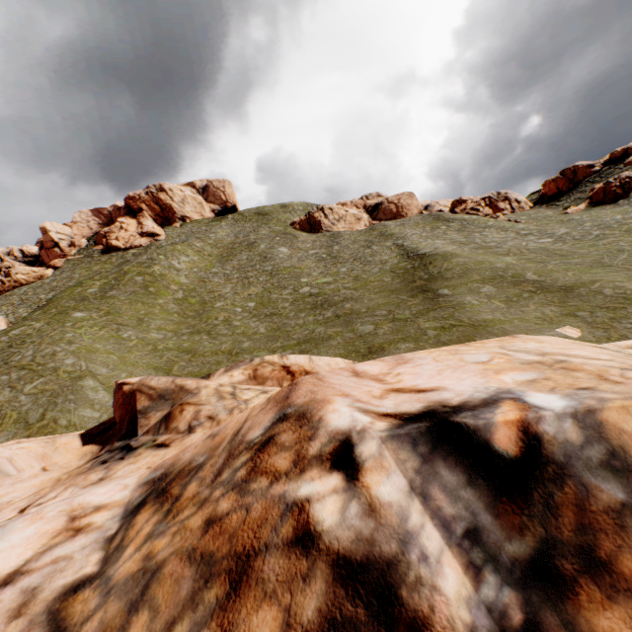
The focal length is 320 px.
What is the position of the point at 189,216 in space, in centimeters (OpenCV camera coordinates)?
(-3024, -2365, 7531)

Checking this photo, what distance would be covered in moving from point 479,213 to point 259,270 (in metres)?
34.1

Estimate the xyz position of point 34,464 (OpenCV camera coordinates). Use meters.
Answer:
(-10.39, 5.47, 11.64)

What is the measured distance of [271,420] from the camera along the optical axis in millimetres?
3738

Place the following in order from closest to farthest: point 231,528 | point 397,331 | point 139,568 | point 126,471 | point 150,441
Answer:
point 231,528
point 139,568
point 126,471
point 150,441
point 397,331

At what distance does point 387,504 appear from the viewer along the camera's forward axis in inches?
94.9

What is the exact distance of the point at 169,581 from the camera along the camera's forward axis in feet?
8.18

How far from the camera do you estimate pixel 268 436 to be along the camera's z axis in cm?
345

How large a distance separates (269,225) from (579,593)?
71198mm

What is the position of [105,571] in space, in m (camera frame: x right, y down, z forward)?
(-2.04, 2.47, 3.06)

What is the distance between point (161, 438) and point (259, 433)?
858cm

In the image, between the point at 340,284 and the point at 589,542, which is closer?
the point at 589,542

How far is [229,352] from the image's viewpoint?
22844 mm

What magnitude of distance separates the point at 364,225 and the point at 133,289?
129 ft

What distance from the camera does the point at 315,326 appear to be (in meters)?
24.1

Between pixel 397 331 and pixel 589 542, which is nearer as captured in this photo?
pixel 589 542

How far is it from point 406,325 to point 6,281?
67.2 m

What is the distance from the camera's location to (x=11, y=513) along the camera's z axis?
27.4 feet

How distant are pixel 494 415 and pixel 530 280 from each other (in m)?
22.6

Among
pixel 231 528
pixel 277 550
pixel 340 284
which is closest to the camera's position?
pixel 277 550

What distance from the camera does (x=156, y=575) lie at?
2.60m

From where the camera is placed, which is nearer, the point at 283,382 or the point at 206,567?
the point at 206,567

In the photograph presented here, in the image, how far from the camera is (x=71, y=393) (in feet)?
54.9
